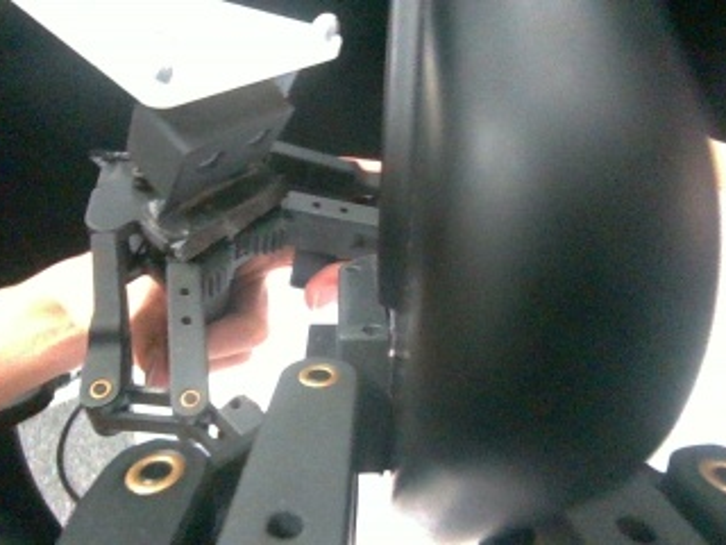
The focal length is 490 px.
1. Depth reading at the point @ (550, 260)? Use mm.
45
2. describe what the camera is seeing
A large smooth black object is up close beside dark gripper linkages, with a person's hand holding a similar linked mechanism topped by a white plate.
3. Guess how far the surface at (200, 418) is from the lens. Use mm.
126
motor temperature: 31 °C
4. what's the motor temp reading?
31 °C
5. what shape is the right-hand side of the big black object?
It bulges outward in a smooth, rounded curve.
6. In terms of distance to the camera, which is greater: the surface at (495, 462) or the surface at (178, 180)?
surface at (178, 180)
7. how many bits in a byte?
8 bits
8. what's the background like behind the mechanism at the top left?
Very dark, nearly black
